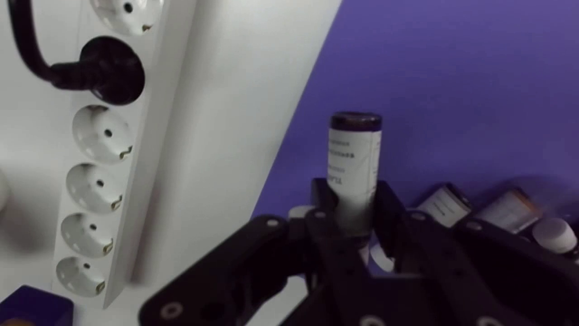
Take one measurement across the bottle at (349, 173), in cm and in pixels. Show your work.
Real size ≈ 2.3 cm
Edge pixels: (327, 171), (377, 176)
Size in the image = sqrt((377 - 327)^2 + (176 - 171)^2) = 50 px
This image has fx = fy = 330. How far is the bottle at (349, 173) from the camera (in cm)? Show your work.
Distance from the camera = focal length * real size / size in the image = 330 * 2.3 / 50 = 15.2 cm
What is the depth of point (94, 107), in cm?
21.2
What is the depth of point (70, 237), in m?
0.249
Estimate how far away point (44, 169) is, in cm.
27.0
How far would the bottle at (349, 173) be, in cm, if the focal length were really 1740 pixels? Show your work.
Distance from the camera = focal length * real size / size in the image = 1740 * 2.3 / 50 = 80.0 cm
